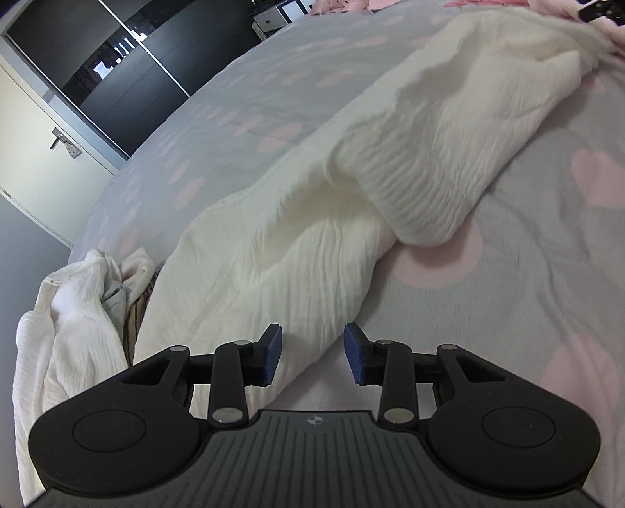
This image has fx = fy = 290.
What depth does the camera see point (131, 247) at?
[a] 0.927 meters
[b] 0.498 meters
[b]
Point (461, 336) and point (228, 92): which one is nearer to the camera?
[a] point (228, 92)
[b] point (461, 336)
[b]
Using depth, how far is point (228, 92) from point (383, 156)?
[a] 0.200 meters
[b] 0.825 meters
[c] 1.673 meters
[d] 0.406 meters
[b]
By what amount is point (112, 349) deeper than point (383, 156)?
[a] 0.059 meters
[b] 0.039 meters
[b]
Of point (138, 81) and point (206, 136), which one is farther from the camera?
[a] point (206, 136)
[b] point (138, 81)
[b]
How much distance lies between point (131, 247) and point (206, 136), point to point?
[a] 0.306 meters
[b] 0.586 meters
[a]
